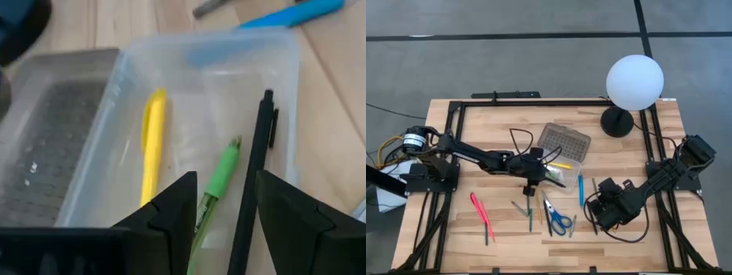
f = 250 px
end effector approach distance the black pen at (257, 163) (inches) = 1.9
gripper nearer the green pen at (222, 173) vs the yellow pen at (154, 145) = green pen
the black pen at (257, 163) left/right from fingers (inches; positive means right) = 0.9
